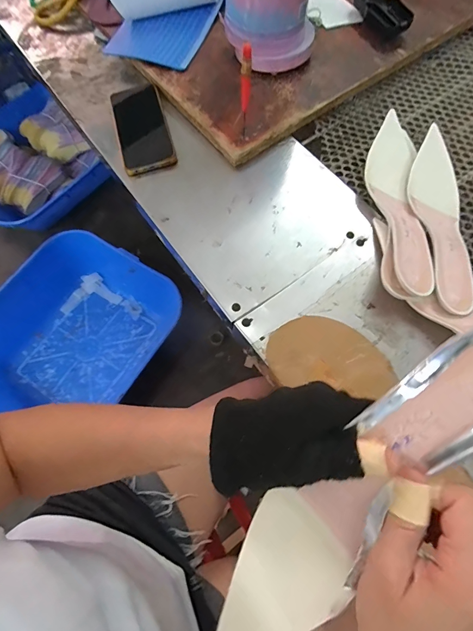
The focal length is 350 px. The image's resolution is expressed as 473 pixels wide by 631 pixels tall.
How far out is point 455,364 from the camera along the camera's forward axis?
0.635ft

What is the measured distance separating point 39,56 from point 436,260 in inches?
27.98

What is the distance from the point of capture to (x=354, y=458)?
8.09 inches

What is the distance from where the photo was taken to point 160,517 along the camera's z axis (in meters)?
0.432

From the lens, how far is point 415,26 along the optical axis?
1.801 ft

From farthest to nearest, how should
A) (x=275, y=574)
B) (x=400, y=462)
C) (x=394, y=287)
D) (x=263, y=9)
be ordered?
(x=263, y=9) > (x=394, y=287) > (x=275, y=574) > (x=400, y=462)

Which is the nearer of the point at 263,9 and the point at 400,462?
the point at 400,462

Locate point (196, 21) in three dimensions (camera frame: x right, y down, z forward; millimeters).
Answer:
(-64, -472, 563)

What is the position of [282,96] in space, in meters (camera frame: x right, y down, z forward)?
(0.068, -0.319, 0.511)

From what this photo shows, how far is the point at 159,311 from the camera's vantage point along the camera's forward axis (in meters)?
1.156

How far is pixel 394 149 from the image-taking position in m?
0.457

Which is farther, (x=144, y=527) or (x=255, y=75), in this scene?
(x=255, y=75)

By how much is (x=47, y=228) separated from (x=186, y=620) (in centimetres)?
133.5

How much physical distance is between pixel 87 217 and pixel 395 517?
1.400m

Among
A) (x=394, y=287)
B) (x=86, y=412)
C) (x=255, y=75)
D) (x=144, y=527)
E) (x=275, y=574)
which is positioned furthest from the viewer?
(x=255, y=75)

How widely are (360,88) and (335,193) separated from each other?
0.606 ft

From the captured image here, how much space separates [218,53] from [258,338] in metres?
0.467

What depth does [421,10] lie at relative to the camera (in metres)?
0.564

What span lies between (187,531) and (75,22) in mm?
848

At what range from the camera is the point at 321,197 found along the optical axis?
1.509 ft

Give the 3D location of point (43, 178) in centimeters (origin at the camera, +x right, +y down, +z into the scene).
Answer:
(-68.9, -48.9, 124.9)

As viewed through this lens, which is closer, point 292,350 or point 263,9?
point 292,350

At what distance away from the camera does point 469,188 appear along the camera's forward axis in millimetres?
480
